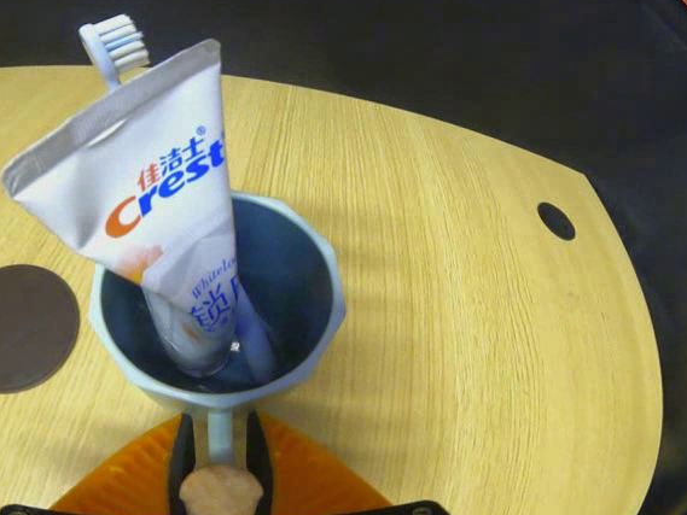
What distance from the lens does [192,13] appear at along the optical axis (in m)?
0.271

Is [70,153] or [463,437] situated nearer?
[70,153]

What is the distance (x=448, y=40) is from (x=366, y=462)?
376mm

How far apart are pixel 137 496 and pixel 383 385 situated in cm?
15.8

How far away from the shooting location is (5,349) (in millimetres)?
144

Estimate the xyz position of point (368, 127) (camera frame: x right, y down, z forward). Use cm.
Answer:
(3.2, -14.2, 36.3)

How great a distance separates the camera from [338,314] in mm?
121

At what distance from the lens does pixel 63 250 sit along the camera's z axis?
0.632 feet

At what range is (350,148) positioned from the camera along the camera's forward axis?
0.331 m

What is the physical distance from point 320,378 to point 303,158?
0.196 m

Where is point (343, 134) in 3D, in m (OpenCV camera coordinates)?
(0.006, -0.127, 0.343)

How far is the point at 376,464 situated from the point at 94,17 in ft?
1.568

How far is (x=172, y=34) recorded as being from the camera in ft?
0.953

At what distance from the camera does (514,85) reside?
33.6cm

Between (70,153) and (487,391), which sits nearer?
(70,153)

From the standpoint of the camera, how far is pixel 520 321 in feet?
0.886

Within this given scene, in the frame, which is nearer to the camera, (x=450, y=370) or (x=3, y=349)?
(x=3, y=349)

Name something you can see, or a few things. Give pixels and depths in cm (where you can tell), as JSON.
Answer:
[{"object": "round wooden knob", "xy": [220, 495], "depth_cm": 7.9}, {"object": "light wooden table", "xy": [465, 317], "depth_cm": 25.5}, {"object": "white toothpaste tube", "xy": [152, 198]}, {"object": "pale blue-grey cup", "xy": [217, 384], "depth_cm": 16.0}, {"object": "white toothbrush", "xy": [115, 47]}]
